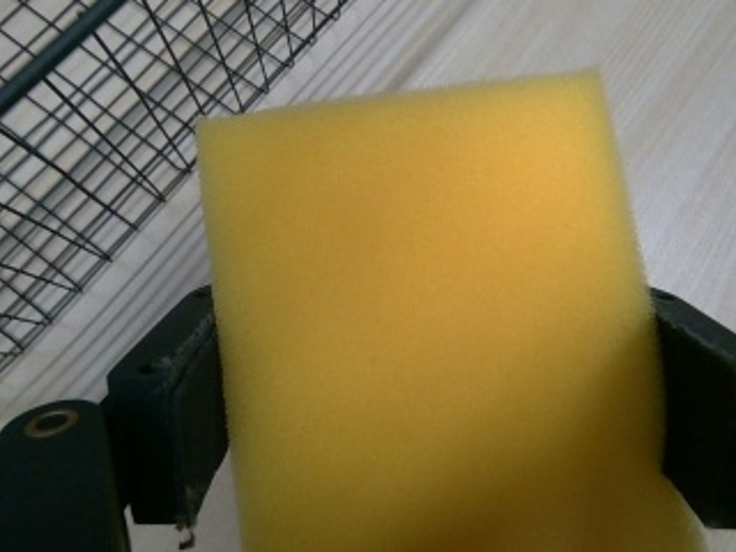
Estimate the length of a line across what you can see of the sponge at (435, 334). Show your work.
Actual size: about 6.9 cm
Opposite edges: (225, 359), (650, 310)
Size in pixels = sqrt((650 - 225)^2 + (359 - 310)^2) = 428 px
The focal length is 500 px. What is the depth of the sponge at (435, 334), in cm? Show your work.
Distance from the camera = focal length * actual size / size in pixels = 500 * 6.9 / 428 = 8.1 cm
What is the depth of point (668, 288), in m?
0.179
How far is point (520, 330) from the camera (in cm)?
7.8
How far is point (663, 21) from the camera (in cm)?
20.0
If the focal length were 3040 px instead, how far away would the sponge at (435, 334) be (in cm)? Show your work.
Distance from the camera = focal length * actual size / size in pixels = 3040 * 6.9 / 428 = 49.0 cm
